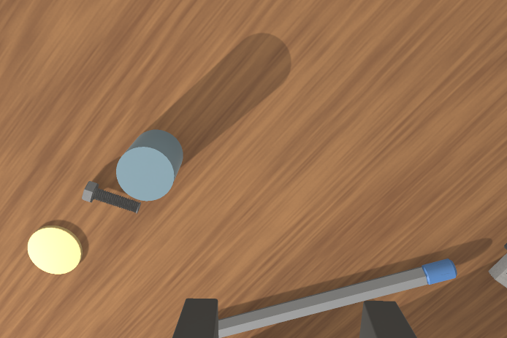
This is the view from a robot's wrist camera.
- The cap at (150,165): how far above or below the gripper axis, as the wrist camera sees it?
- Up by 0.024 meters
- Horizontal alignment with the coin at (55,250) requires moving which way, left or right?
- Left
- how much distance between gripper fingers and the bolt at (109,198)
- ~0.097 meters
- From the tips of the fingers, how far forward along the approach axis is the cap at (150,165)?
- ~0.054 meters
